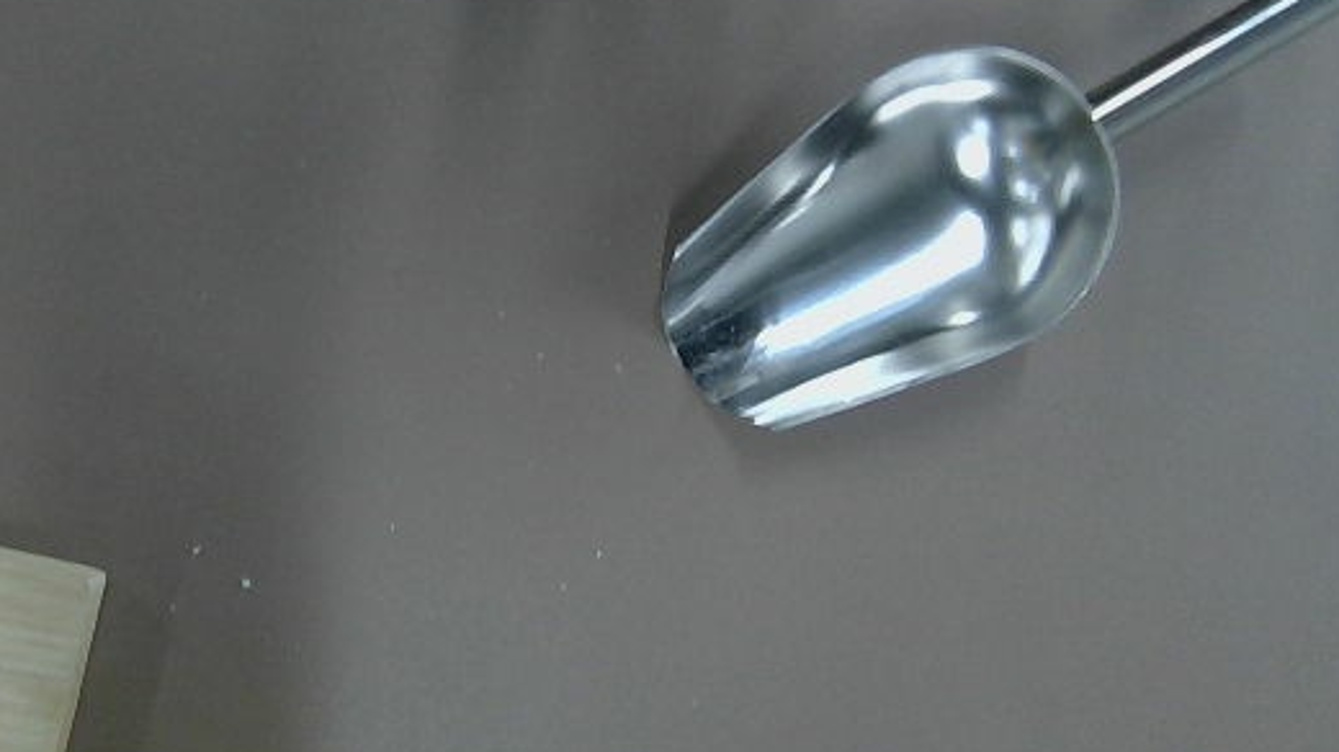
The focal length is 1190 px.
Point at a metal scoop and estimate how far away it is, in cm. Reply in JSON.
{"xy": [938, 220], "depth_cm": 39.4}
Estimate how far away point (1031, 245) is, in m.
0.394
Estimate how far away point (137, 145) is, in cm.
39.4
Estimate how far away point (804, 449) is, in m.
0.416
